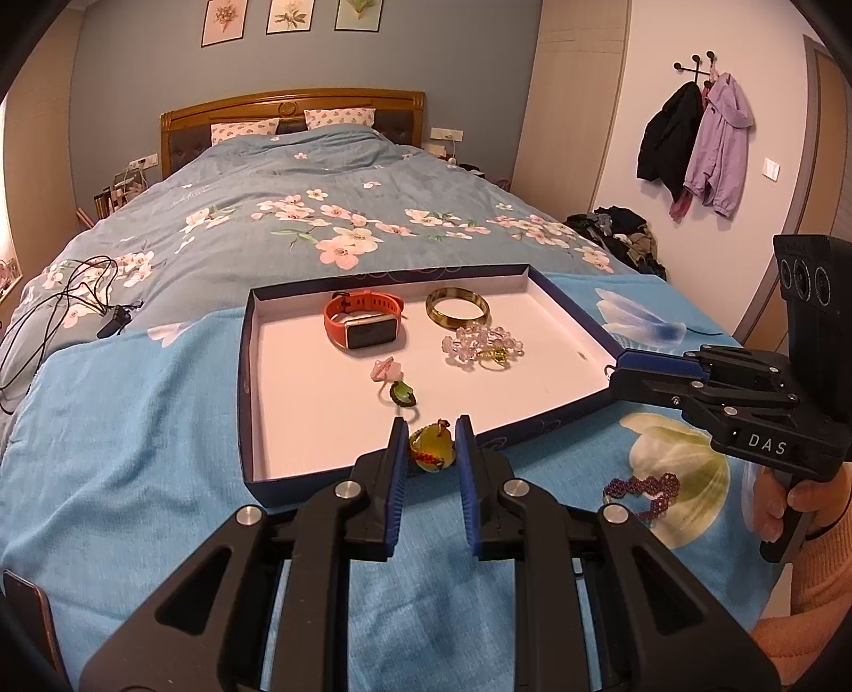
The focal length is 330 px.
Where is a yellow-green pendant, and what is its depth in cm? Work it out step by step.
Pixel: (433, 447)
Opposite edges: (427, 425), (437, 471)
Apparent size = √((437 - 427)² + (471 - 425)²) = 47 px
Actual size ≈ 1.8 cm
Depth = focal length · actual size / apparent size = 330 · 1.8 / 47 = 12.6 cm
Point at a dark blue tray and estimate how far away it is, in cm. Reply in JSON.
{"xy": [245, 372], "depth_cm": 19.1}
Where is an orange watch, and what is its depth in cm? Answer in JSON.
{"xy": [362, 322], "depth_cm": 24.3}
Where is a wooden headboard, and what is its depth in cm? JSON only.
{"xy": [293, 114], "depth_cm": 152.7}
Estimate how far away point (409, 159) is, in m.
1.530
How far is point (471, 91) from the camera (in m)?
1.859
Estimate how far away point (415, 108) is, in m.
1.783
